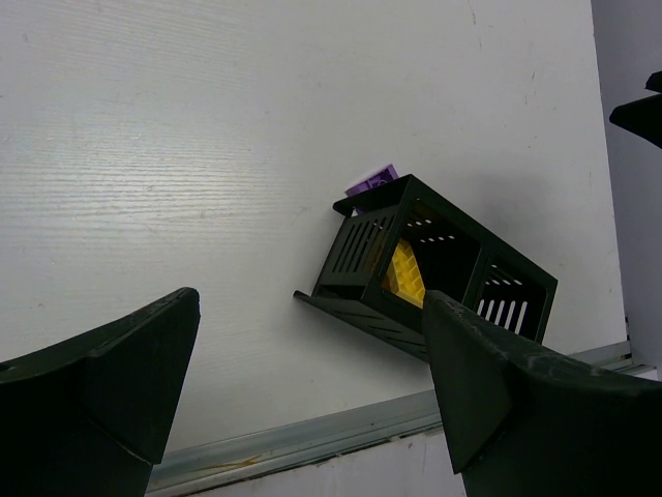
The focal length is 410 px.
Prompt: What distance separates point (456, 230) from the camera, in m? Roughly is fine.
Response: 0.33 meters

Prompt: Given 0.18 meters, is point (96, 112) nearer the camera than that?
Response: no

Prompt: Compute the depth of point (24, 106) in camera coordinates. (Unit: m) Roughly is fine.
Response: 0.31 meters

Prompt: Determine whether point (103, 305) or point (434, 54) is closer to the camera.
Response: point (103, 305)

Prompt: I need to know if point (175, 118) is closer than 0.3 meters to the camera.
Response: no

Prompt: How far into the scene is point (352, 275), counting from the camera, in m? Roughly is fine.
Response: 0.33 meters

